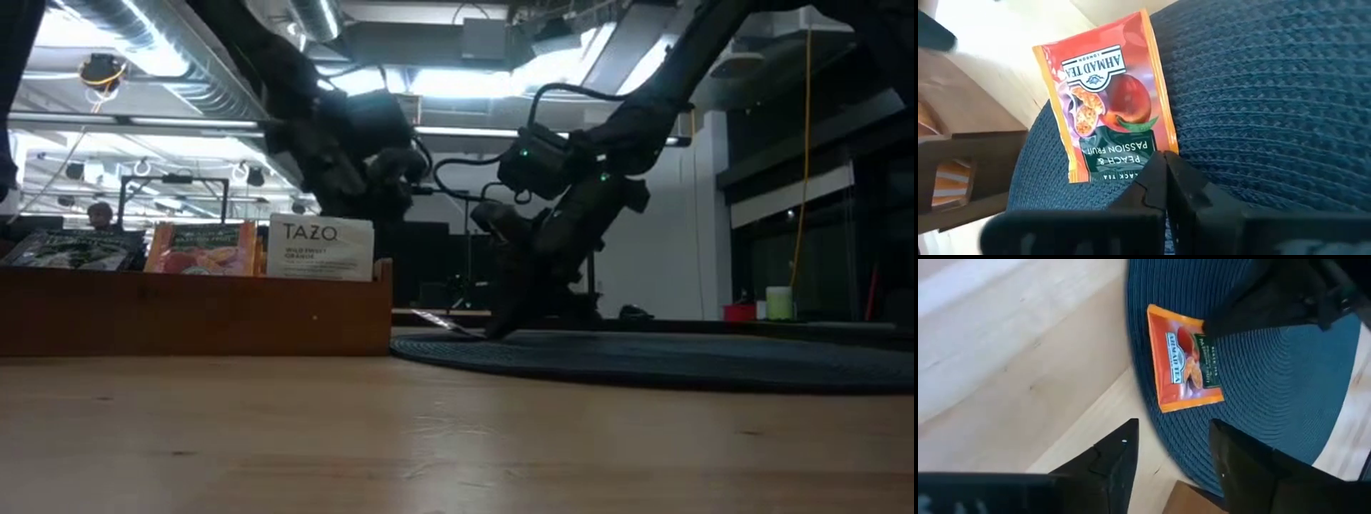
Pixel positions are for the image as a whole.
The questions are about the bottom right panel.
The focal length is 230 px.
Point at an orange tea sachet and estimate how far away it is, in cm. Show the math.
Location: (1180, 358)
Endpoints: (1178, 314), (1191, 407)
Span in the image = √((1191 - 1178)² + (407 - 314)²) = 94 px
True span ≈ 7.2 cm
Depth = focal length × true span / span in the image = 230 × 7.2 / 94 = 17.6 cm
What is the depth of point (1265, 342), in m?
0.236
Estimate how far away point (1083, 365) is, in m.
0.141
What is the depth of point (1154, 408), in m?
0.171
